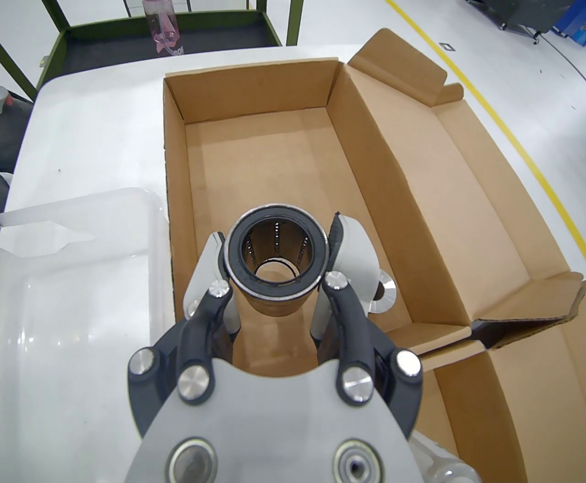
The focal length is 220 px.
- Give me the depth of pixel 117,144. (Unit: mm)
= 283
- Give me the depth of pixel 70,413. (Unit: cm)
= 17.6
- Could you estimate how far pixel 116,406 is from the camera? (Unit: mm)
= 182
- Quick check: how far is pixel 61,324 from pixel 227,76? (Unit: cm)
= 31.7
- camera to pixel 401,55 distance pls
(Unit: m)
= 0.272
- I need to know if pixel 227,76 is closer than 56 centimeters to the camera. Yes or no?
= yes
